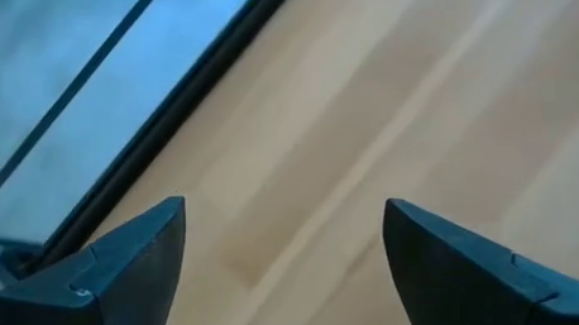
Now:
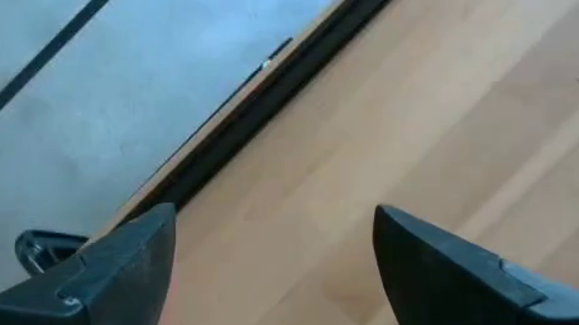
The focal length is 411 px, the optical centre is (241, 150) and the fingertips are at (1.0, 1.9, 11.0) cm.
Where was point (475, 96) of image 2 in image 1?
[339, 84]
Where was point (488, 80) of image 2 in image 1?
[348, 70]
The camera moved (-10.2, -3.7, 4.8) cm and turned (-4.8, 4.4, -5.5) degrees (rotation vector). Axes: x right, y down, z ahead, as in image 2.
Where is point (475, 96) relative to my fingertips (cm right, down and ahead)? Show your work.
Match in image 1: (339, 84)
Lens distortion: small
Corrected for the turn = (339, 84) rotated by (4.8, -4.4, 5.5) degrees = (315, 58)
Disparity in x = 315 - 475 = -160 px
Pixels from centre = 315 - 241 = 74 px
Depth = (focal length × move right - pixels from centre × move ahead) / disparity = (411 × (-10.2) - 74 × 4.8) / (-160) = (-4192.2 - 355.2) / (-160) = -4547.4 / (-160) = 28.4 cm
Right of the camera ≈ 16.4 cm
Down from the camera ≈ -3.8 cm
Offset = (right, down, depth) - fingertips = (16.4, -3.8, 28.4) - (1.0, 1.9, 11.0) = (15.4, -5.7, 17.4) cm
Between the fingers? no
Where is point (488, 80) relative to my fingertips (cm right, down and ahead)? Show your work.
Match in image 1: (348, 70)
Lens distortion: small
Corrected for the turn = (348, 70) rotated by (4.8, -4.4, 5.5) degrees = (325, 45)
Disparity in x = 325 - 488 = -163 px
Pixels from centre = 325 - 241 = 84 px
Depth = (focal length × move right - pixels from centre × move ahead) / disparity = (411 × (-10.2) - 84 × 4.8) / (-163) = (-4192.2 - 403.2) / (-163) = -4595.4 / (-163) = 28.2 cm
Right of the camera ≈ 17.2 cm
Down from the camera ≈ -4.9 cm
Offset = (right, down, depth) - fingertips = (17.2, -4.9, 28.2) - (1.0, 1.9, 11.0) = (16.2, -6.8, 17.2) cm
Between the fingers? no
